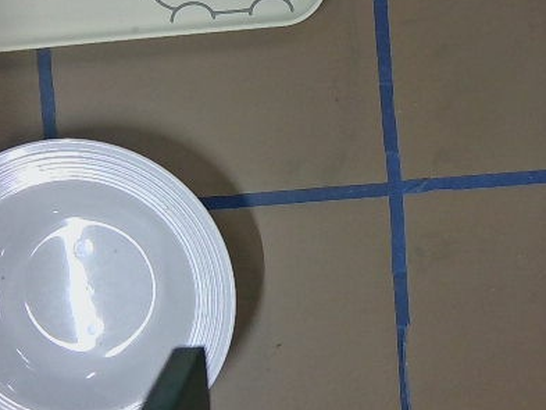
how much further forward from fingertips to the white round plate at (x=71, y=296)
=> Close to 297 mm.
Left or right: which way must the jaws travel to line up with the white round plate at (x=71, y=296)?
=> left
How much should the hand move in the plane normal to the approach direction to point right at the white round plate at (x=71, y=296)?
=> Move the gripper 217 mm left and 101 mm down.
